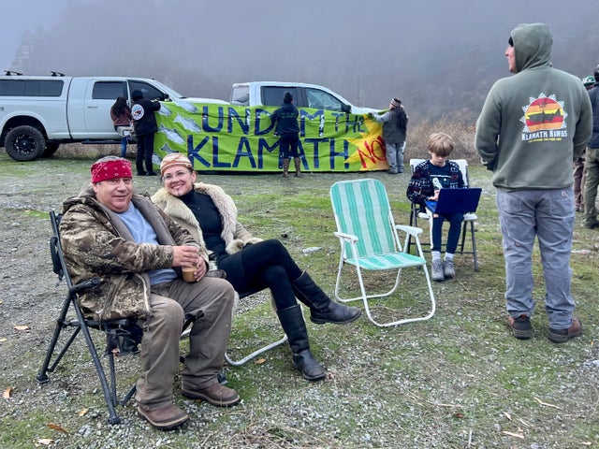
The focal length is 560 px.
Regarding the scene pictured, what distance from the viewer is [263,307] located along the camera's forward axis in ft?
14.7

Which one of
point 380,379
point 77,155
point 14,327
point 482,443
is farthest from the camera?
point 77,155

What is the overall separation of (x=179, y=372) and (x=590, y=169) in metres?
6.22

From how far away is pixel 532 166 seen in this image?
3747 millimetres

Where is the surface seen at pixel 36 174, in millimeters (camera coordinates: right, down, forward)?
(-5189, -986, 10891)

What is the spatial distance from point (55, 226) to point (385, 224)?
2.76 metres

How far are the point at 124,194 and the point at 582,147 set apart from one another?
308cm

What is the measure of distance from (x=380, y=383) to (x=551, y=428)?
923 mm

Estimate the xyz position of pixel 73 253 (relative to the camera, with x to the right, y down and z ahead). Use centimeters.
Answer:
(-118, 15, 289)

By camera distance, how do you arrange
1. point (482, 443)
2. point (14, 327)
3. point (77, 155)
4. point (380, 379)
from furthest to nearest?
point (77, 155)
point (14, 327)
point (380, 379)
point (482, 443)

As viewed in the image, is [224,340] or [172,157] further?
[172,157]

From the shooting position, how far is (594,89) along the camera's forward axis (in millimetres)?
6951

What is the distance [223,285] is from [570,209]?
2.38 m

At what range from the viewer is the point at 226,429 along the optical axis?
280cm

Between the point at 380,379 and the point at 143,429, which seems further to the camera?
the point at 380,379

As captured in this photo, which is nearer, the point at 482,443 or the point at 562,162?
the point at 482,443

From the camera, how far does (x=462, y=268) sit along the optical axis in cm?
541

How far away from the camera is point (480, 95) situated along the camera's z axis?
42.8 m

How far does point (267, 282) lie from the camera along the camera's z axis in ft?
11.3

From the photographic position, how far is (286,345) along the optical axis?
12.5 ft

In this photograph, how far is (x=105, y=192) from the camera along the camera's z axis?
10.2 ft

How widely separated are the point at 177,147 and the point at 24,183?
3037 millimetres

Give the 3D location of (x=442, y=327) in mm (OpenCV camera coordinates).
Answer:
(1039, 753, 4071)
